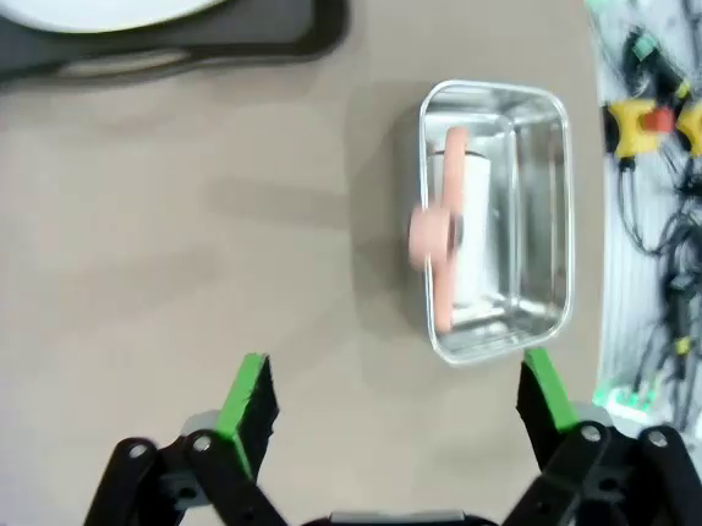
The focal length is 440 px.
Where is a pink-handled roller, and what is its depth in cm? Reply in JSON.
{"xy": [433, 225], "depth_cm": 25.6}
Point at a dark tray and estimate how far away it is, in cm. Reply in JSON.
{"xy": [289, 17], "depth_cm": 26.7}
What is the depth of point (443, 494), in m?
0.363
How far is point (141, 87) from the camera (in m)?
0.237
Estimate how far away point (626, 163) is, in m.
0.619
